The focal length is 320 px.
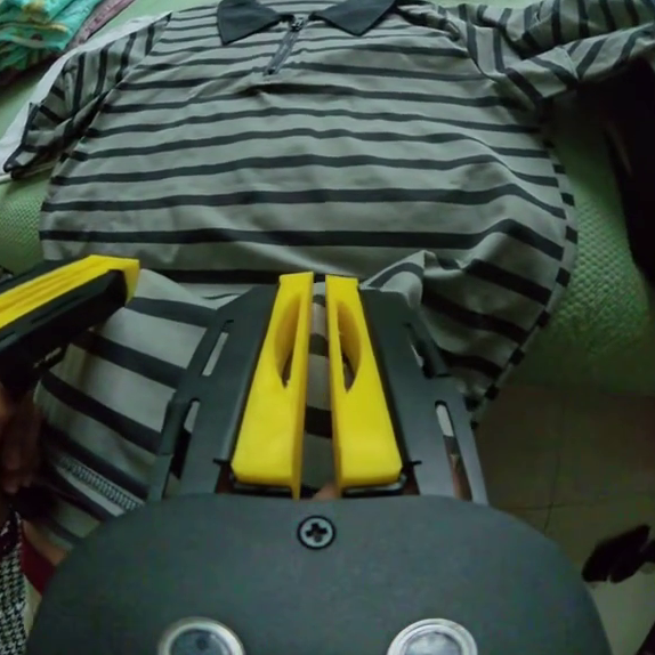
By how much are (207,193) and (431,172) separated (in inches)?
7.60

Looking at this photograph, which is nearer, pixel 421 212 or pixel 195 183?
pixel 421 212

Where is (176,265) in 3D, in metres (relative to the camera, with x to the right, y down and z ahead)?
(-0.134, -0.053, 0.259)

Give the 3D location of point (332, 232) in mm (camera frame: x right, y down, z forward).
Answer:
(4, -71, 232)

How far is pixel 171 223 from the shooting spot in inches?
10.15

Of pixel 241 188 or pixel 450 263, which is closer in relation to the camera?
pixel 450 263

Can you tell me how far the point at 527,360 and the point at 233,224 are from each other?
269 millimetres

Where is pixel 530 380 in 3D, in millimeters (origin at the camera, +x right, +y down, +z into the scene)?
(181, 51, 252)

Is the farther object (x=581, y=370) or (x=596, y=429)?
(x=596, y=429)

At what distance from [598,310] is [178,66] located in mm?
531

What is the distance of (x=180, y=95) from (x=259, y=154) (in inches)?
6.61

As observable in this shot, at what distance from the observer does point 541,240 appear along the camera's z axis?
0.634 feet

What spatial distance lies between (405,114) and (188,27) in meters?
0.37

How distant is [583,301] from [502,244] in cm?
9.7

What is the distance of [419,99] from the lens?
257 mm

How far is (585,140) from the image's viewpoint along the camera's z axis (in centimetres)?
22.6

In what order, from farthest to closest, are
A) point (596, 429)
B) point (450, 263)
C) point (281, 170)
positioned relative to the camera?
point (596, 429) > point (281, 170) > point (450, 263)

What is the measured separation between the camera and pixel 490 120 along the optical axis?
0.24 metres

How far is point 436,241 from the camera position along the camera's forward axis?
0.709 ft

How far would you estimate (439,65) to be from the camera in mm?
256

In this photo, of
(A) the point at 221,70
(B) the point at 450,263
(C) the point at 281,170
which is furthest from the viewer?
(A) the point at 221,70

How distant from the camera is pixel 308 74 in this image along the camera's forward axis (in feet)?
0.88

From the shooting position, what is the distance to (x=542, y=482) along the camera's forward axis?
1.935 ft
